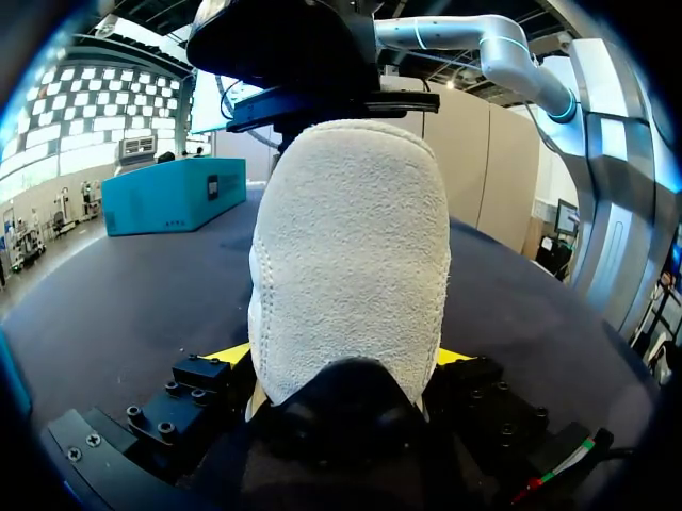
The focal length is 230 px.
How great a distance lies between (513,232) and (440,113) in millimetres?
1717

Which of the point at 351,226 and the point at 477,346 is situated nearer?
the point at 351,226

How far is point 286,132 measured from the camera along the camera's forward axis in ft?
0.390

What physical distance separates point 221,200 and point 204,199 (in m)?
0.091

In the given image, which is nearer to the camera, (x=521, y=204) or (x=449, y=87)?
(x=449, y=87)

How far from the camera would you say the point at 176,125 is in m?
3.797

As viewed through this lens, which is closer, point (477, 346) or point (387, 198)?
point (387, 198)

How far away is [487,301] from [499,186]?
264.3 cm

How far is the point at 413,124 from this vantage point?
1.834 meters

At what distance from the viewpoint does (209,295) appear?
18.7 cm

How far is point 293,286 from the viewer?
61 millimetres

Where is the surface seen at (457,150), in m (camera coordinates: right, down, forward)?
(1.229, -1.146, 1.909)

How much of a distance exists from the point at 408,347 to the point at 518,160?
3013 mm

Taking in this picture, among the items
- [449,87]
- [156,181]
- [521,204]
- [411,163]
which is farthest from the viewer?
[521,204]

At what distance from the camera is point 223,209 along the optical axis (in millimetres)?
500

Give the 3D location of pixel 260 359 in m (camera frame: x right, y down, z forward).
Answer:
(-0.025, 0.031, 0.063)

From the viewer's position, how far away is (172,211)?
1.111 feet

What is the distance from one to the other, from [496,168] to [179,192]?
2775 mm

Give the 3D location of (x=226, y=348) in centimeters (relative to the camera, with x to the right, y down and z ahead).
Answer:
(-7.7, 6.0, 13.2)

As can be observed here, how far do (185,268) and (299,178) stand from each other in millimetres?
248

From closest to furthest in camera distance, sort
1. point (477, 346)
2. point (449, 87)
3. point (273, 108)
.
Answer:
1. point (273, 108)
2. point (477, 346)
3. point (449, 87)

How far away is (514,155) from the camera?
183.1cm

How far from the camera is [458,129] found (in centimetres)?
180.7
